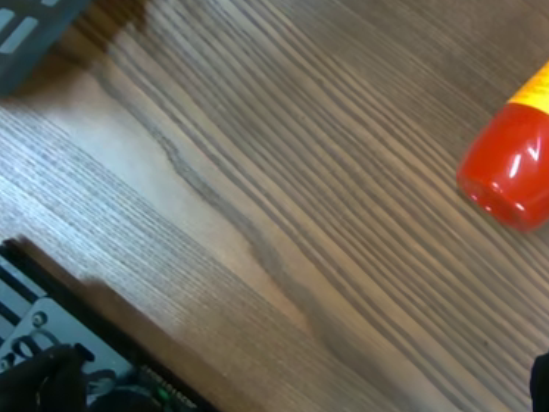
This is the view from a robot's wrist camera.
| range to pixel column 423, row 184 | 11.9 inches. |
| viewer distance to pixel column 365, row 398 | 12.7 inches. |
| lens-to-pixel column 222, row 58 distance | 12.3 inches. |
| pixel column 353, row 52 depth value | 11.8 inches. |
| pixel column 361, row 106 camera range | 11.9 inches. |
